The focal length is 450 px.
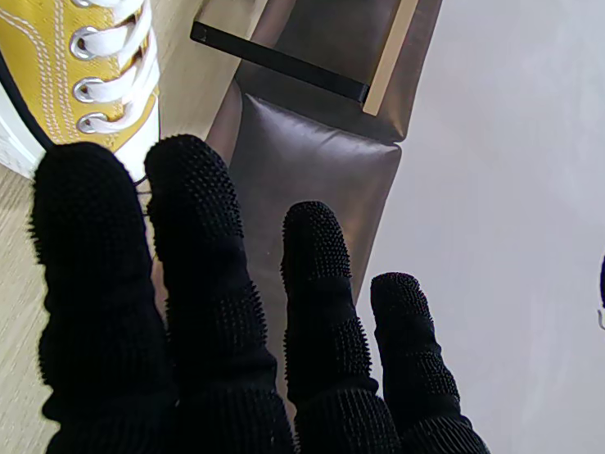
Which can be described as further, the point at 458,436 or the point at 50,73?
the point at 50,73

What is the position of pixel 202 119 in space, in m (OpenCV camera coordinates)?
(-0.105, -0.114, 0.478)

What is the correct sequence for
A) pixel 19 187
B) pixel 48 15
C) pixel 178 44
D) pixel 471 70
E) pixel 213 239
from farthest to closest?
pixel 471 70 > pixel 178 44 > pixel 19 187 > pixel 48 15 > pixel 213 239

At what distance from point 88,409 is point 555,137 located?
0.635m

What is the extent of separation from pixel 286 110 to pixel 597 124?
0.411 m

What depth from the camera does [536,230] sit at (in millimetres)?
539

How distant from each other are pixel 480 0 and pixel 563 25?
122 millimetres

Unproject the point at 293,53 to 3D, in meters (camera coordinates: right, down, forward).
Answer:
(-0.010, -0.218, 0.565)

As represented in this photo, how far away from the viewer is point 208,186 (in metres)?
0.083

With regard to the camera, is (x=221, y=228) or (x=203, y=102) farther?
(x=203, y=102)

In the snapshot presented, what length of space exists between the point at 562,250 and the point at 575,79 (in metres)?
0.239

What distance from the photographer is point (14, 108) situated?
15.8 cm

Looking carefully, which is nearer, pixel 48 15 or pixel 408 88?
pixel 48 15

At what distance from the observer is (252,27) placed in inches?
21.90

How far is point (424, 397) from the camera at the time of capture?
0.340 ft

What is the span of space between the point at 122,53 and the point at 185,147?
0.361 feet

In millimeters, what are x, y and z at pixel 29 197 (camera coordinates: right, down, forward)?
(-142, -16, 239)

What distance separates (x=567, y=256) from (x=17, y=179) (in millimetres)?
561

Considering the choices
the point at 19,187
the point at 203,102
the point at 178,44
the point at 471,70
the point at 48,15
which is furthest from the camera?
the point at 471,70

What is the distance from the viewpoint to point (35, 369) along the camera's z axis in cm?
31.3

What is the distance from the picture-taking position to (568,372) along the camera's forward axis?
0.499 meters

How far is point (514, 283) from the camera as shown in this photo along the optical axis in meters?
0.522

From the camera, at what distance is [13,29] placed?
0.137 m
